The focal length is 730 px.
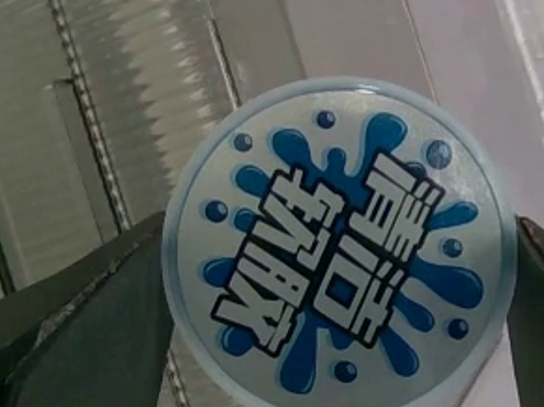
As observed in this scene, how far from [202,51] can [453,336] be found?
0.166 metres

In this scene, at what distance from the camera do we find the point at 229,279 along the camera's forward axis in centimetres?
12.9

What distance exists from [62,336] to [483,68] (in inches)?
14.07

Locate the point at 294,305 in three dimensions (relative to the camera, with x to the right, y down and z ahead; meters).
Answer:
(0.004, 0.017, 0.128)

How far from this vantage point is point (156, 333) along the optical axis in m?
0.136

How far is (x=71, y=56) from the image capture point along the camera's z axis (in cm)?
28.2

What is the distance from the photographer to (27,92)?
0.965 feet

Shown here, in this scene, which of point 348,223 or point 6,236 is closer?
point 348,223

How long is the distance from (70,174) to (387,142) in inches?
7.69

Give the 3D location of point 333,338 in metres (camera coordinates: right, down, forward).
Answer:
(0.011, 0.023, 0.126)

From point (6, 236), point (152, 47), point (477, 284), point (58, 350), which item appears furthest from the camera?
point (6, 236)

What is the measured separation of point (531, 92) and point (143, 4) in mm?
236

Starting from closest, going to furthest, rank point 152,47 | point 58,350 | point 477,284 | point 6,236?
1. point 58,350
2. point 477,284
3. point 152,47
4. point 6,236

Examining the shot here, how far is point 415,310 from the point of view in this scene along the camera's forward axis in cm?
12.5

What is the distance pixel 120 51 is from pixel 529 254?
7.59 inches

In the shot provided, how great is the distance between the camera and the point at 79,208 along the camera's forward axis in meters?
0.297

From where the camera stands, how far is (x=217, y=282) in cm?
13.0

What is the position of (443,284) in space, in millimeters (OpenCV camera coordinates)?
(30, 14, 125)

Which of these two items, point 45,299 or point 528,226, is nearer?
point 45,299

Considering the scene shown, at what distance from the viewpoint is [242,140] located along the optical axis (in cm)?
13.0

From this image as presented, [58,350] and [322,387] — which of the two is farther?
[322,387]

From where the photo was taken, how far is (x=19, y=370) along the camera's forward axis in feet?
0.284
